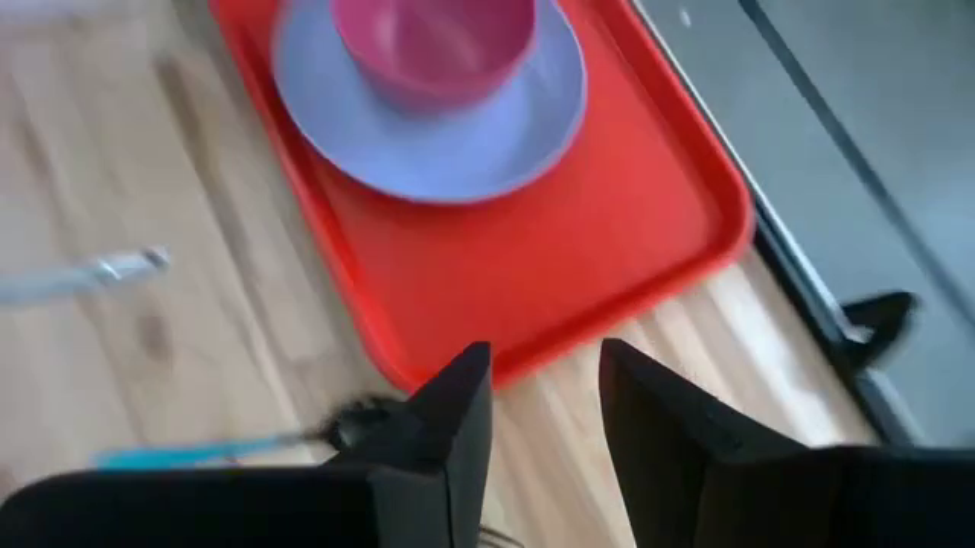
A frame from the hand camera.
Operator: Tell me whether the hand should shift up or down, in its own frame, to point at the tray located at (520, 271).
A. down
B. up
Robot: A
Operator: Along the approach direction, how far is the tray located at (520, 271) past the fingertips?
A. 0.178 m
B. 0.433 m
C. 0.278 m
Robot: C
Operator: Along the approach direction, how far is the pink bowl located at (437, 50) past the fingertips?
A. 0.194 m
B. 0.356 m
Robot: B
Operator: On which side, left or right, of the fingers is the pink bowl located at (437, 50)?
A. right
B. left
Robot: B
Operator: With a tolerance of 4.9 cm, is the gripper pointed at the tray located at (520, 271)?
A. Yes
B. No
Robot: B
